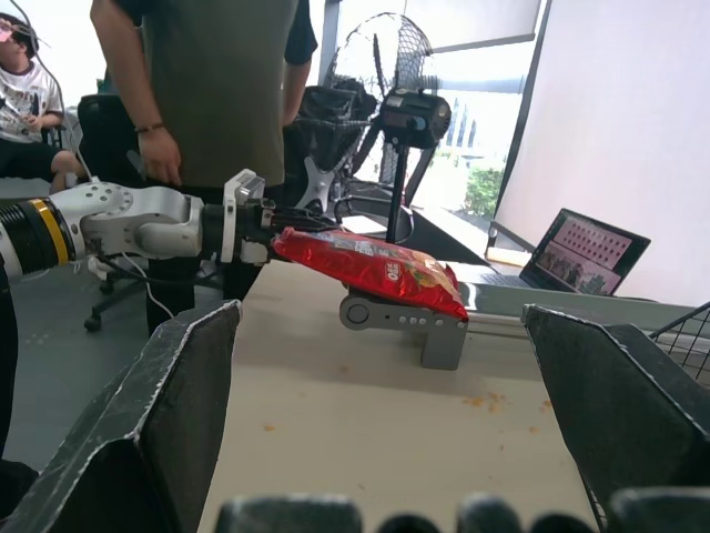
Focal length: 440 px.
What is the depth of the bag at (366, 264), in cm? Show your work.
True size ≈ 19.2 cm
Edges: (276, 238), (457, 291)
Size in the image = √((457 − 276)² + (291 − 238)²) = 189 px
Depth = focal length × true size / size in the image = 440 × 19.2 / 189 = 44.7 cm
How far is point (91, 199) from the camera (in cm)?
38.7
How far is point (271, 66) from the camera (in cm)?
95.2
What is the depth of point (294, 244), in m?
0.416
